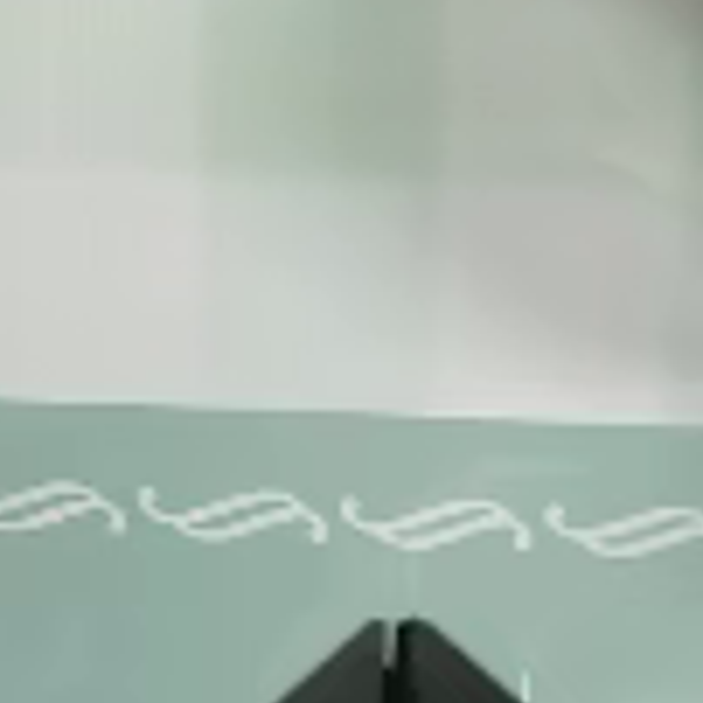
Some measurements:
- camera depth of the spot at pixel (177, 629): 291 millimetres
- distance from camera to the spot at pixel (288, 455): 282 millimetres
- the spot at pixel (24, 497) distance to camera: 287 millimetres
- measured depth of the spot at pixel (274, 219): 273 millimetres
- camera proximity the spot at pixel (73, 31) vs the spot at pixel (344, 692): the spot at pixel (344, 692)
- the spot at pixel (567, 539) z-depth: 282 millimetres
